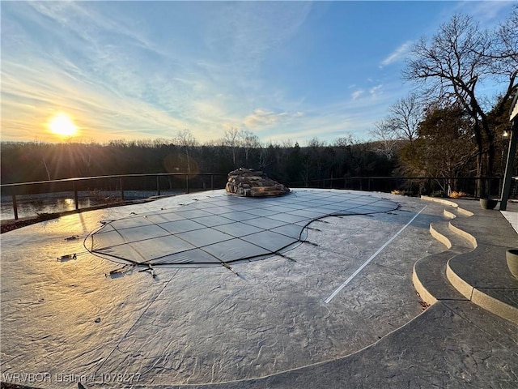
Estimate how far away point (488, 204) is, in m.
4.715
